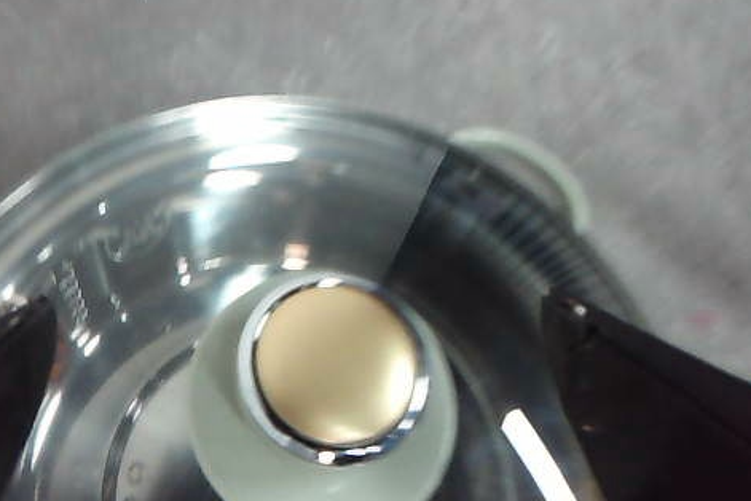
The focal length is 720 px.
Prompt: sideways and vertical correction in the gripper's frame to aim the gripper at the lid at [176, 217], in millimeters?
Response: 47 mm left; 42 mm down.

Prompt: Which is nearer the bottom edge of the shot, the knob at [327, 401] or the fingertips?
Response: The knob at [327, 401].

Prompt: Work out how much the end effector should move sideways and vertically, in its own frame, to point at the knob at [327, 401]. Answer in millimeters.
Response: 6 mm right; 39 mm down.

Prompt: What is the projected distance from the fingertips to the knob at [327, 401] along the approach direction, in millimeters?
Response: Around 25 mm.

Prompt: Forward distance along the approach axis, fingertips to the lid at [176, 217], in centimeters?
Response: Around 13.7 cm.

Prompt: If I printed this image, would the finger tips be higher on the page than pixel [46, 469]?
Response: Yes.

